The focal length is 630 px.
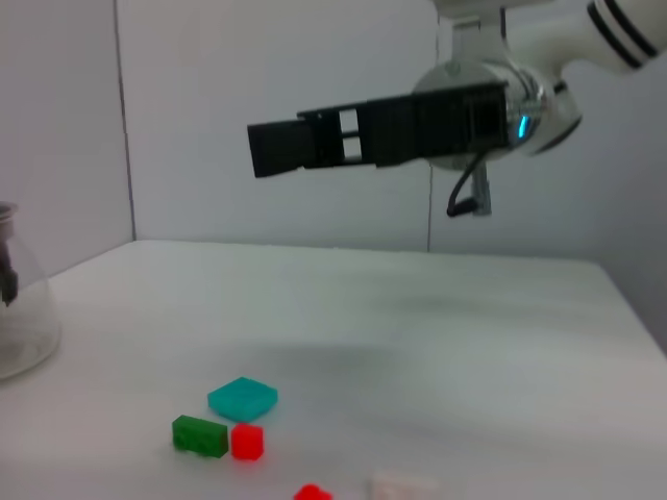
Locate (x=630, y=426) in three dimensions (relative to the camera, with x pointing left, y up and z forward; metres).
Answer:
(-0.181, -0.103, 0.383)

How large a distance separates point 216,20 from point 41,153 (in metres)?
0.265

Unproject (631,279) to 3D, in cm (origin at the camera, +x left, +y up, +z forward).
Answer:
(-36.5, -3.0, 77.0)

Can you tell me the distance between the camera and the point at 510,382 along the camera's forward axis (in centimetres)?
44.0

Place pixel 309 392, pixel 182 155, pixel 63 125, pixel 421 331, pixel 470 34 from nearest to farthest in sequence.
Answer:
pixel 470 34
pixel 309 392
pixel 421 331
pixel 63 125
pixel 182 155

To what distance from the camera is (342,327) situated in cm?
54.1

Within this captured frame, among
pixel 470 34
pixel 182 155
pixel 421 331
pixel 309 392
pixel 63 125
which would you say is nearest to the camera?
pixel 470 34

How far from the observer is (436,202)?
0.791 m

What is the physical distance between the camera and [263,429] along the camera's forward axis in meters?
0.355

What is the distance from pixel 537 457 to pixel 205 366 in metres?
0.239

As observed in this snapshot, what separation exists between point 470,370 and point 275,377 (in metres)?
0.140

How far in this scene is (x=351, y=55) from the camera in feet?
2.507

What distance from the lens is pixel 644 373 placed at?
45.3 centimetres

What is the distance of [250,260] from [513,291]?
30.0 centimetres

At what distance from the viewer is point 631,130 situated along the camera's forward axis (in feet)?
2.396

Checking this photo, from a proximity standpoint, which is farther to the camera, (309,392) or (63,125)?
(63,125)

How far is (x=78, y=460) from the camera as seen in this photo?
1.162 ft

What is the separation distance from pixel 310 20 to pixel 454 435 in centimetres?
55.5

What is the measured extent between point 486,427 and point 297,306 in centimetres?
25.1

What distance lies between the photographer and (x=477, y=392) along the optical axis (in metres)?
0.427

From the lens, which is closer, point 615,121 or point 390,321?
point 390,321

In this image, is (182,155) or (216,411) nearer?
(216,411)

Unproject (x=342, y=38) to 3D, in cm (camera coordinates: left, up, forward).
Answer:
(-1.8, 25.9, 76.1)
